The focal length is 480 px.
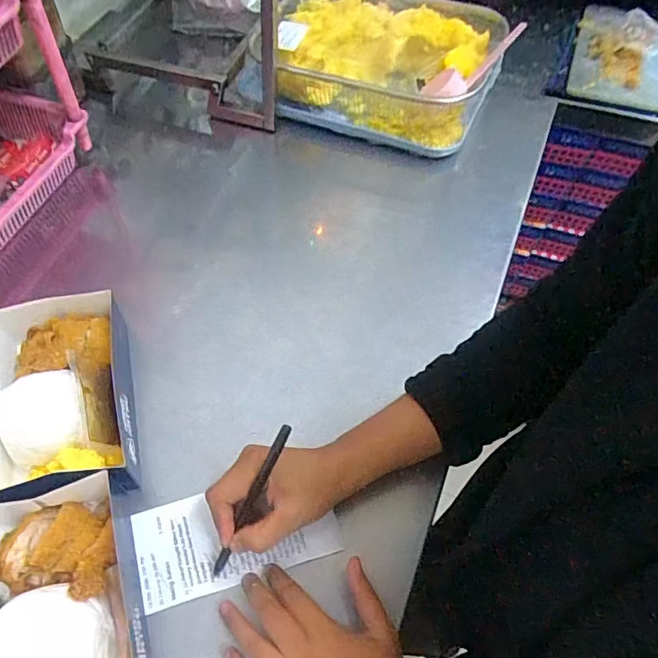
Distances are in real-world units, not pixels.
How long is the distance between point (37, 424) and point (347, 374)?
275 millimetres

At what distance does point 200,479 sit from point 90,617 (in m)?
0.14

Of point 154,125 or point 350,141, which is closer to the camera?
point 350,141

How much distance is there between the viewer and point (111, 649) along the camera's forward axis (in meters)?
0.29

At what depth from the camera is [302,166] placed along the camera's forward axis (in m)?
0.69

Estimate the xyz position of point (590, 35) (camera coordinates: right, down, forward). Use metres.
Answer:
(0.366, -0.409, 0.833)

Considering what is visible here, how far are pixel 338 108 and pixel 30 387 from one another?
20.23 inches

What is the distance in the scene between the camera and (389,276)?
1.805 feet

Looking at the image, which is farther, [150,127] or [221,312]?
[150,127]

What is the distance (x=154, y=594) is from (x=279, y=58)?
0.61 m

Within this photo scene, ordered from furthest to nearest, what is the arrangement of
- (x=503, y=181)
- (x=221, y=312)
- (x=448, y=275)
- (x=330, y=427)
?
1. (x=503, y=181)
2. (x=448, y=275)
3. (x=221, y=312)
4. (x=330, y=427)

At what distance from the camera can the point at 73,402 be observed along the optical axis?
36.2cm

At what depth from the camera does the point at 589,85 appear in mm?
752

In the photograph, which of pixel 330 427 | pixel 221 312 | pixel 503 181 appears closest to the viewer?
pixel 330 427

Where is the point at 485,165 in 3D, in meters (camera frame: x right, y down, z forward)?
(0.185, -0.192, 0.666)

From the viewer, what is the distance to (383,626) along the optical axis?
314 mm

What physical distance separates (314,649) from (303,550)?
0.268 feet

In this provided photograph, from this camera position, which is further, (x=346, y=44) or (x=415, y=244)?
(x=346, y=44)

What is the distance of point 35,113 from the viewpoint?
0.60 metres

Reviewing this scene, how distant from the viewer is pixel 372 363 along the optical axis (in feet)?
1.55

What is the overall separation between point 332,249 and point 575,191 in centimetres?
46.9

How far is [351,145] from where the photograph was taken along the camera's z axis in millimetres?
676

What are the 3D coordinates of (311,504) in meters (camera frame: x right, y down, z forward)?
(-0.013, 0.127, 0.333)
